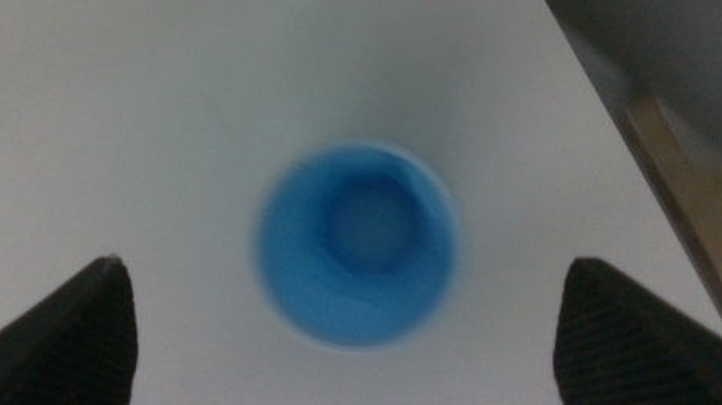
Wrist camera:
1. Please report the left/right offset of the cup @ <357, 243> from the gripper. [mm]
It comes to 16 millimetres to the right.
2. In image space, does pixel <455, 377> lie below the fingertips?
Yes.
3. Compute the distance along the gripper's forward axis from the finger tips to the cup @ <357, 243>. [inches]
It's 6.5 inches.
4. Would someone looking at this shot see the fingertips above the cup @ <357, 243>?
No.
